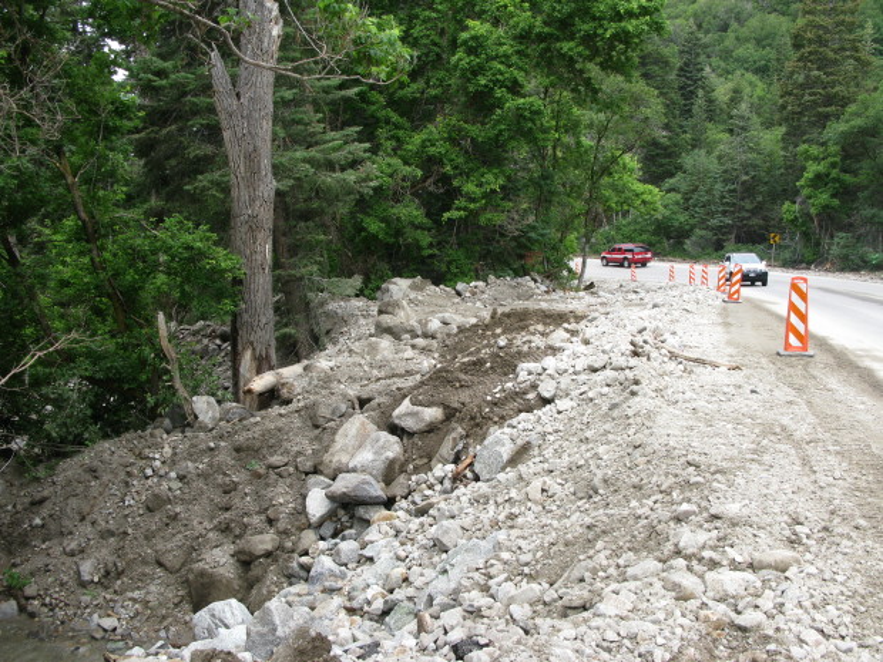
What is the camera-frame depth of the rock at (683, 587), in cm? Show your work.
Edge pixels: (663, 585), (703, 585)
Actual span across the line of sight ≈ 27.7 cm
Span in pixels = 703 - 663 = 40 px
Focal length ≈ 680 px
Depth = focal length · actual span / span in pixels = 680 · 27.7 / 40 = 470.9 cm
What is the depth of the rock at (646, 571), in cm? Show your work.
Edge pixels: (625, 576), (662, 564)
Actual span across the line of sight ≈ 28.6 cm
Span in pixels = √((662 - 625)² + (576 - 564)²) = 39 px
Depth = focal length · actual span / span in pixels = 680 · 28.6 / 39 = 498.7 cm
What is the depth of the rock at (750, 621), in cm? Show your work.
Edge pixels: (734, 624), (766, 617)
Actual span across the line of sight ≈ 20.5 cm
Span in pixels = √((766 - 734)² + (624 - 617)²) = 33 px
Depth = focal length · actual span / span in pixels = 680 · 20.5 / 33 = 422.4 cm
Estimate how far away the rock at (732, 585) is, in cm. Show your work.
Edge pixels: (705, 589), (760, 581)
Actual span across the line of sight ≈ 37.5 cm
Span in pixels = √((760 - 705)² + (589 - 581)²) = 56 px
Depth = focal length · actual span / span in pixels = 680 · 37.5 / 56 = 455.4 cm
